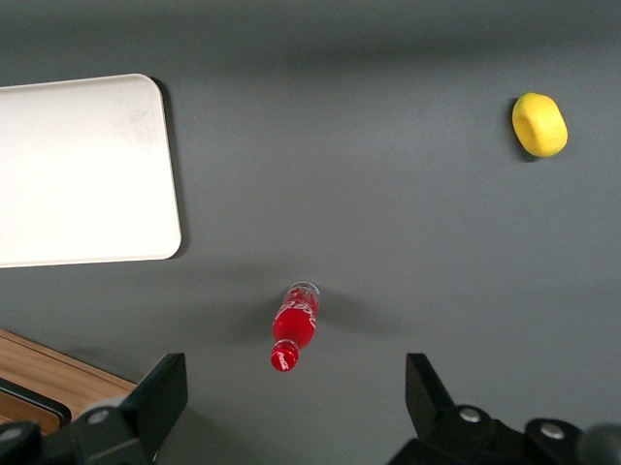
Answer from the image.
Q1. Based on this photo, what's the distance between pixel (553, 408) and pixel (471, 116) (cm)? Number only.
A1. 46.6

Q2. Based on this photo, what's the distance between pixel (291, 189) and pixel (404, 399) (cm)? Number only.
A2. 37.6

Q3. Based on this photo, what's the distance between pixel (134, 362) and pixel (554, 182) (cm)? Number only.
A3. 70.2

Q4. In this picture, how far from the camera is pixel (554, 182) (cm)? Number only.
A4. 51.4

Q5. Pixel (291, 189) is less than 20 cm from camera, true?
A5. no

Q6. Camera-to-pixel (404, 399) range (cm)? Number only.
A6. 59.2

